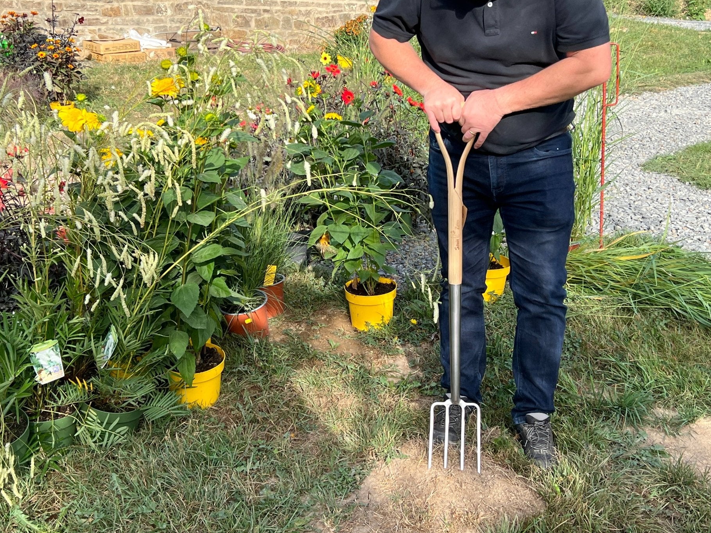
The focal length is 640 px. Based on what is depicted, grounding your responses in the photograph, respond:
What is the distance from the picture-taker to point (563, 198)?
2112mm

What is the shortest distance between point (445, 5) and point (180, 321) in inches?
61.1

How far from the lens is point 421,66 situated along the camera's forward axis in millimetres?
2151

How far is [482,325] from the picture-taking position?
2472 mm

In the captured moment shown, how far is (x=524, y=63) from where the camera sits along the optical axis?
6.63 ft

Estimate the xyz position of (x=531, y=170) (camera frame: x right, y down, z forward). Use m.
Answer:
(0.57, -0.31, 2.08)

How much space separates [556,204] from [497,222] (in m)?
1.26

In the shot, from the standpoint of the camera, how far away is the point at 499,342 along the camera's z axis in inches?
126

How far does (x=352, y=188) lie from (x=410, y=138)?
164cm

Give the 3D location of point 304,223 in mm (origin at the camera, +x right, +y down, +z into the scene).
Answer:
(-334, -281, 4170)

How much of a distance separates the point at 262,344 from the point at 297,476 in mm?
902

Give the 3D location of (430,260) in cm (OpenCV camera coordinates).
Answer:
(48, -4, 415)

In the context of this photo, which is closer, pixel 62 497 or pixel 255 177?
pixel 62 497

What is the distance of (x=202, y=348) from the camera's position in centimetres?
285

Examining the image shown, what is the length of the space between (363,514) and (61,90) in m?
4.56

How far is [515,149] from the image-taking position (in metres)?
2.06

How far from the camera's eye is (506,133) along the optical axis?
2040 mm

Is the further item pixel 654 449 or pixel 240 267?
pixel 240 267

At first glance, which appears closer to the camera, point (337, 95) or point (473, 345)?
point (473, 345)

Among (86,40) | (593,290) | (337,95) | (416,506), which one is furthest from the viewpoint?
(86,40)

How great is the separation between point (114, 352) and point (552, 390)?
1686mm

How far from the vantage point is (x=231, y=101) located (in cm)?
332

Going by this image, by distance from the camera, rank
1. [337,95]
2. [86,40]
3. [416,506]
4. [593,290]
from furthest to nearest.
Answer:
[86,40], [337,95], [593,290], [416,506]
